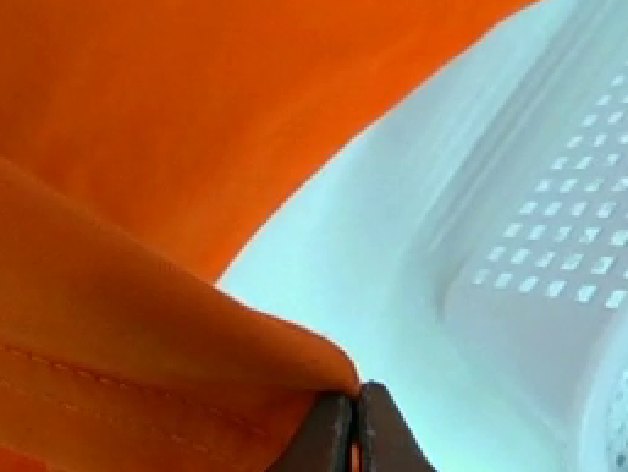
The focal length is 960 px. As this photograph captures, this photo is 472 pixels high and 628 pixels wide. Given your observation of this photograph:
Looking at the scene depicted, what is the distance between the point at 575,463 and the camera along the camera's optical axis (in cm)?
25.1

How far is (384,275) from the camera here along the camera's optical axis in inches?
13.16

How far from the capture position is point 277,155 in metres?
0.278

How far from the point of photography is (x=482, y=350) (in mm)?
325

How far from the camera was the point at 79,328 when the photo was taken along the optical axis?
0.491 ft

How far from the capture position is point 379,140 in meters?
0.321

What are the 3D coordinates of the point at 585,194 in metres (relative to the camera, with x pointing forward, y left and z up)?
(0.314, -0.090, 0.014)

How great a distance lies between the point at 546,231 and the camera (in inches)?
12.58

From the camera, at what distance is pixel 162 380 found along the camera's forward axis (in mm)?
153

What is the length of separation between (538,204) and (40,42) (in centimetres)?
17.7

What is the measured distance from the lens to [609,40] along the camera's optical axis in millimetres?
378

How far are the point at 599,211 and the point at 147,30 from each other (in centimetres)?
15.0

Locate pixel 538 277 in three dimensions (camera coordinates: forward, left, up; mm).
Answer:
(306, -73, -14)

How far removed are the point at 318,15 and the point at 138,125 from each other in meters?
0.058

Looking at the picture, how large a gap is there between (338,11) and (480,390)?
0.174m

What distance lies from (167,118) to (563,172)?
150 mm

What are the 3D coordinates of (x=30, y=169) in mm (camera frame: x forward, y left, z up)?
(244, 71, 16)
